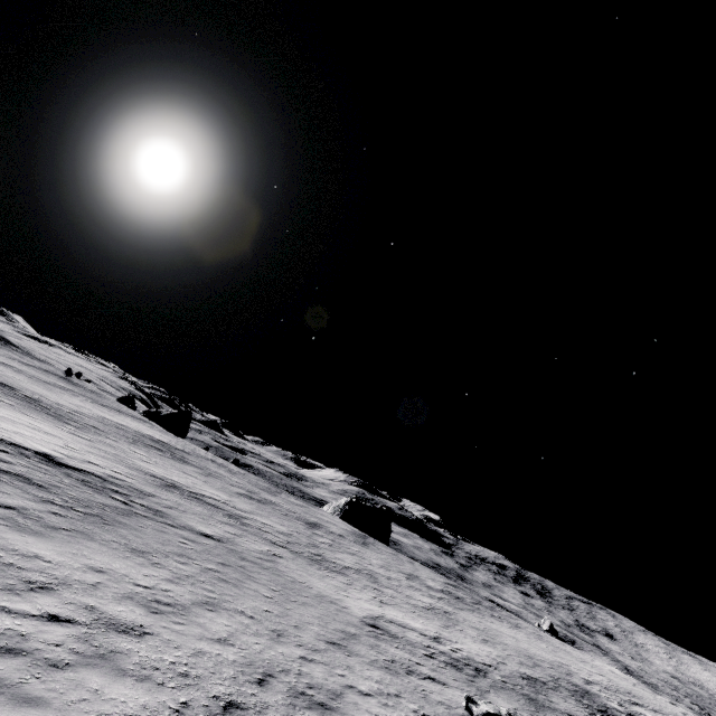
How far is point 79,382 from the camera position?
72000mm

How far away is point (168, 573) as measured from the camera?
33.4 feet

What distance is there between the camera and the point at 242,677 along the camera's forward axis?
22.7ft

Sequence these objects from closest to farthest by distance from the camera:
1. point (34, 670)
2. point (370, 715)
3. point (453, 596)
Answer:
point (34, 670) → point (370, 715) → point (453, 596)

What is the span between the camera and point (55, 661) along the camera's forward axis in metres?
5.11

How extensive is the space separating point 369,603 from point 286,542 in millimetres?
7626

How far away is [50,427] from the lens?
78.0 ft

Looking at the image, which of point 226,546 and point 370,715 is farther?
point 226,546

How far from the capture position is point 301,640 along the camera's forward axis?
33.0ft

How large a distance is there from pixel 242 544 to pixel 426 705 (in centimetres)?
1093

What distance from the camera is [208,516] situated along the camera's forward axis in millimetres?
20109

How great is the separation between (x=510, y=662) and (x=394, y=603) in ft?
23.2

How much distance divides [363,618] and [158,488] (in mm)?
13668

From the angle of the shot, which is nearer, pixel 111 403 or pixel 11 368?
pixel 11 368

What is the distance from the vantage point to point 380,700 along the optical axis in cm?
873

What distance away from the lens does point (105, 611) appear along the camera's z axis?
22.8 feet

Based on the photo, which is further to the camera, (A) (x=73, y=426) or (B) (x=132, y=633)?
(A) (x=73, y=426)

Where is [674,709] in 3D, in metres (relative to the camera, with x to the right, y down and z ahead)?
(23.44, 26.09, 26.55)

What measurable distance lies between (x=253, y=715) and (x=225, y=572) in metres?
7.39

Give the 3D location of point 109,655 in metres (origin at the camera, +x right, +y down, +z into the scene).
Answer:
(-4.01, 4.79, 5.77)

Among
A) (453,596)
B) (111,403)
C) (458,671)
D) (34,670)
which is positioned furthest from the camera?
(111,403)

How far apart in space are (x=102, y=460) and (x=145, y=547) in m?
13.0

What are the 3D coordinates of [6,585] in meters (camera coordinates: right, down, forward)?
(-6.17, 3.99, 6.28)
